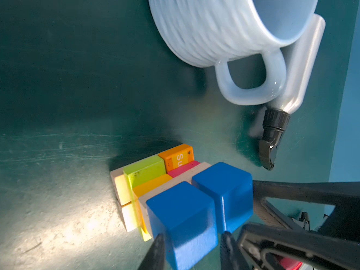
[request] To aim at the black cap @ (276, 120), where should the TCP go, across and up or down?
[A] right 10.9 centimetres and up 0.2 centimetres [B] left 10.9 centimetres and up 0.2 centimetres
[reply] [A]
[request] How far must I push the gripper forward so the fingertips line up with the black cap @ (276, 120)?
[A] 15.1 centimetres [B] 7.6 centimetres
[reply] [A]
